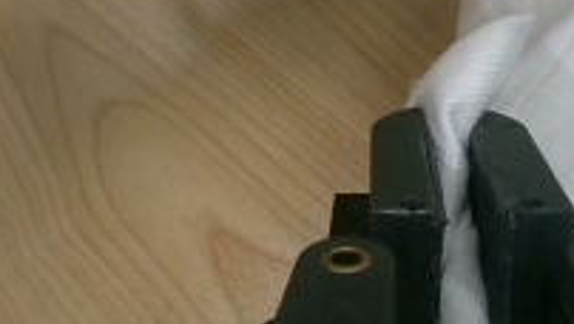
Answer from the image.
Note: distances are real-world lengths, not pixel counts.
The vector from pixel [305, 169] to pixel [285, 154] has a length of 0.6 cm.
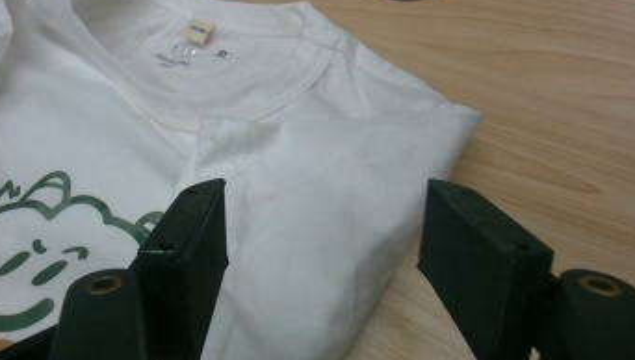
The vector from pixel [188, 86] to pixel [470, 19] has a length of 14.5 cm.
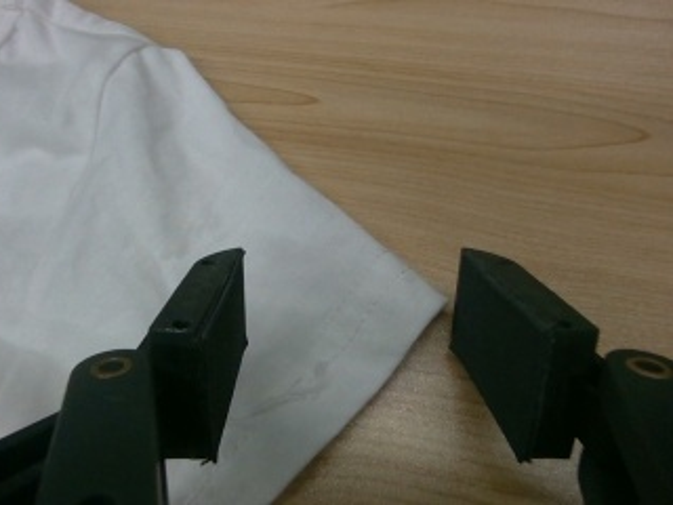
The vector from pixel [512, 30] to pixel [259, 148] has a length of 9.5 cm.
